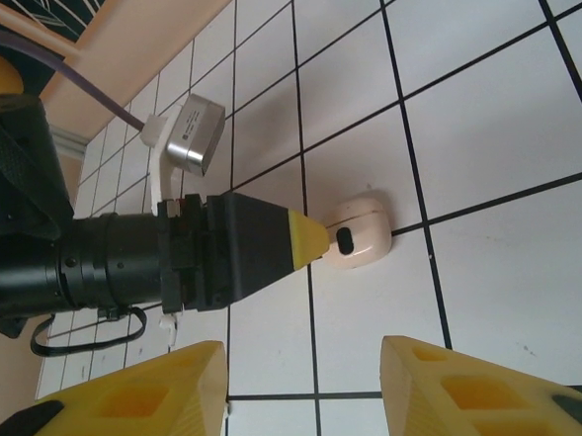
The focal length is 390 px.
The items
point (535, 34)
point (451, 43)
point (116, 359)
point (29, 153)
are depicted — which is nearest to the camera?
point (29, 153)

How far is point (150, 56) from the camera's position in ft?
2.24

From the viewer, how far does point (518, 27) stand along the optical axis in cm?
24.3

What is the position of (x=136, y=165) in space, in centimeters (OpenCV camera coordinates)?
(-24.3, -8.3, 61.4)

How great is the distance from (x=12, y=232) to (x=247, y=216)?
116mm

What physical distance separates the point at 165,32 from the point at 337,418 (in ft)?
2.05

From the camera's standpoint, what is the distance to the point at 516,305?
8.02 inches

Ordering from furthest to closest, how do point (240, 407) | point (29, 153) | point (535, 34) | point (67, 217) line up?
point (240, 407)
point (535, 34)
point (67, 217)
point (29, 153)

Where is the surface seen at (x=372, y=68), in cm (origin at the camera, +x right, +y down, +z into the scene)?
(6.7, -12.3, 32.1)

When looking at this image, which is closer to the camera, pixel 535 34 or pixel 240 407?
pixel 535 34

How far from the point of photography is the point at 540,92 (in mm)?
224

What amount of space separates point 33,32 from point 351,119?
23.72 inches

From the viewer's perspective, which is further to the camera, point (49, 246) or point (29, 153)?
point (49, 246)

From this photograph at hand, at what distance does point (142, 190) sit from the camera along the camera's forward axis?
57.4 centimetres

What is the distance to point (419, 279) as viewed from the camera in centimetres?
24.5

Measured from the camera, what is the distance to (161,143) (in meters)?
0.23

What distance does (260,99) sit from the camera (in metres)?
0.42

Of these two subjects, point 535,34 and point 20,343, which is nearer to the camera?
point 535,34

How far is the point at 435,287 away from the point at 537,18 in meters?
0.18

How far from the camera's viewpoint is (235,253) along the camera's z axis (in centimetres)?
20.6

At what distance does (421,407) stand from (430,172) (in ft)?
0.71

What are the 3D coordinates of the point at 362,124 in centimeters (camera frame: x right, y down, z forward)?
(5.7, -7.5, 31.2)

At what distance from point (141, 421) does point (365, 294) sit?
0.22m
